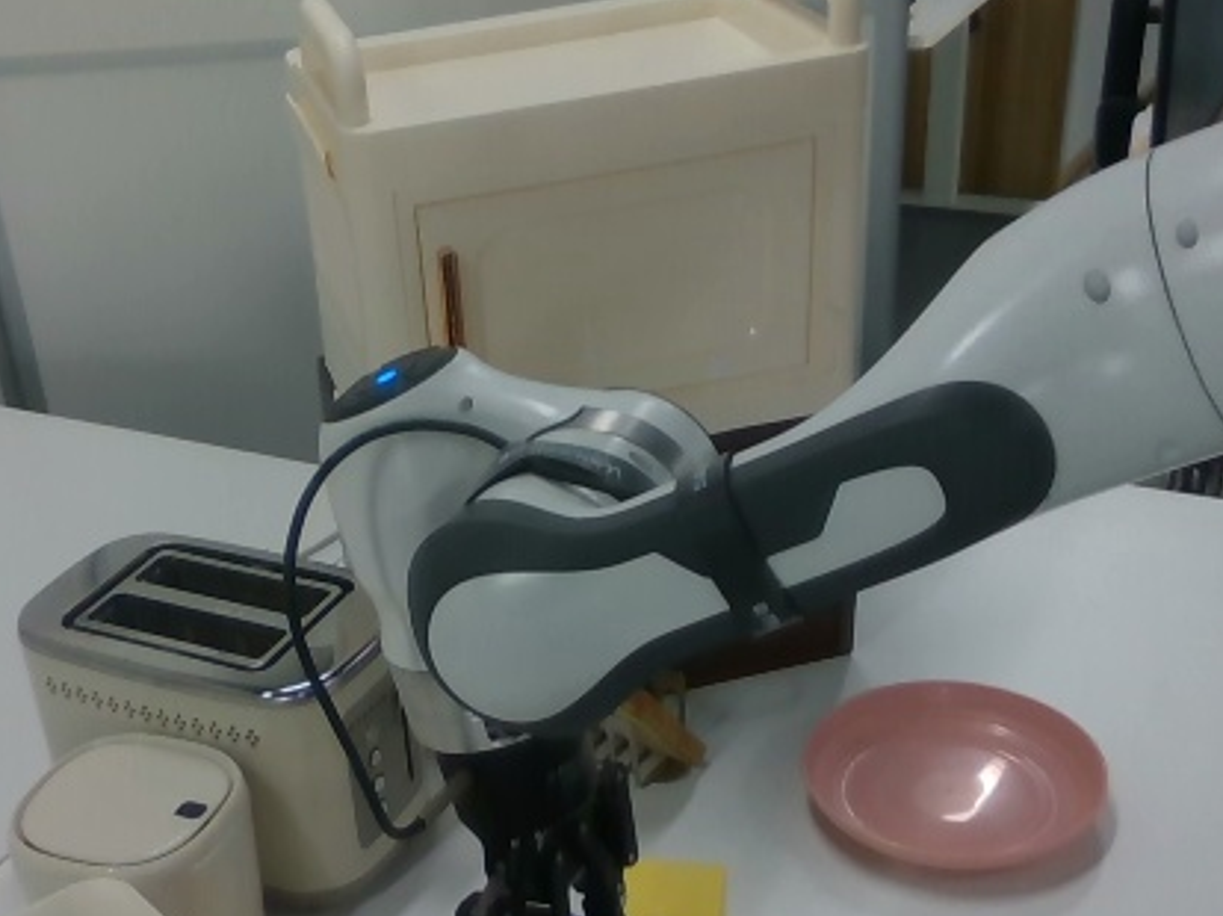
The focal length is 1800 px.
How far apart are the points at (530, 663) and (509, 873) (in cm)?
21.8
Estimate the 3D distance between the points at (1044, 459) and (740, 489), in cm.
10.3
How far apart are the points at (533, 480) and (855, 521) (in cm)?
14.2
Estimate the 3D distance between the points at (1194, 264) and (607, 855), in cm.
44.7
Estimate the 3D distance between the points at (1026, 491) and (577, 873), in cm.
37.4
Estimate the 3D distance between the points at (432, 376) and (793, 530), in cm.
20.1
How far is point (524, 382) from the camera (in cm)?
78.3
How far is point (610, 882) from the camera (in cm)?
94.2
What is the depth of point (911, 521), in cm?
62.6
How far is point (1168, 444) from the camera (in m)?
0.620
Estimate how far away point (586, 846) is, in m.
0.914
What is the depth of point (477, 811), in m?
0.870
